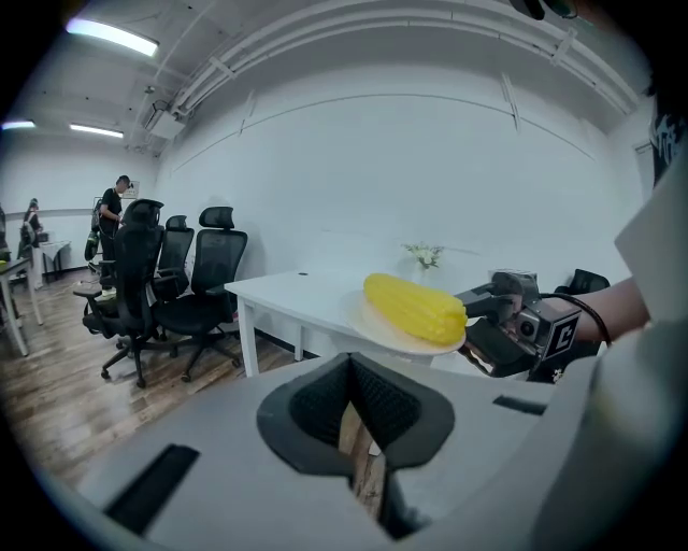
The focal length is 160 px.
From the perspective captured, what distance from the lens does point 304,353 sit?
1359mm

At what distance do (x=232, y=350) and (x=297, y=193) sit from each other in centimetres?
149.3

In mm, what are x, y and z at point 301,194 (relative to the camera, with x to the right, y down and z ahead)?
(-346, -625, 1158)

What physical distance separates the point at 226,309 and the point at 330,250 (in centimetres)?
87.2

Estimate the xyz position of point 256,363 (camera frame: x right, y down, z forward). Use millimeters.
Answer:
(-522, 514, 805)

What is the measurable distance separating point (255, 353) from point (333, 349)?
643 millimetres

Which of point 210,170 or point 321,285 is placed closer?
point 321,285

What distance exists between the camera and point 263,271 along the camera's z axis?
1.39 meters

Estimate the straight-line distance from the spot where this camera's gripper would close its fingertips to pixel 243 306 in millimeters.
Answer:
774

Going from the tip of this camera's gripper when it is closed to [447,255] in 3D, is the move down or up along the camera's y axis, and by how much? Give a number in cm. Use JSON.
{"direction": "up", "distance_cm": 17.1}

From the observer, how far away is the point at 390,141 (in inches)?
35.15

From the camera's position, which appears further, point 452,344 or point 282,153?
point 282,153

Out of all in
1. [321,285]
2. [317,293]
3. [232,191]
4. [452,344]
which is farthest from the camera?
[232,191]

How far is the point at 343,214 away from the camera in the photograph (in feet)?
3.52

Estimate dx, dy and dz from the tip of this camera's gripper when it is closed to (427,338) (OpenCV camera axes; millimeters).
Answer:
(65, 4, 22)

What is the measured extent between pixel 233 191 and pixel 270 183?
0.56 metres

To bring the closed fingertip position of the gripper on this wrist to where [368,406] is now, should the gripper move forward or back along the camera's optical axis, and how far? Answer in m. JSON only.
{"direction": "back", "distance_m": 0.027}

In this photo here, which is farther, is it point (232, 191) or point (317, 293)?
point (232, 191)

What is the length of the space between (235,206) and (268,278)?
45.04 inches

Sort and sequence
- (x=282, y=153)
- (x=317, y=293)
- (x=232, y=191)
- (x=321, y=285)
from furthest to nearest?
(x=232, y=191), (x=282, y=153), (x=321, y=285), (x=317, y=293)

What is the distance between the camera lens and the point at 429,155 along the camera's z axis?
0.83m

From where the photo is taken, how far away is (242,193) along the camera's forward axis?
1.37 metres

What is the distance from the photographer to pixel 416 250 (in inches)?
33.18

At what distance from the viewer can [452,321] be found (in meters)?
0.13

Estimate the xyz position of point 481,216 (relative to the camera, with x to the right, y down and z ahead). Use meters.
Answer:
(0.819, -0.353, 0.788)

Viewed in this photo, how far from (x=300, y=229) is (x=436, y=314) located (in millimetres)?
1216

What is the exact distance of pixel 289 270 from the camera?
1287 mm
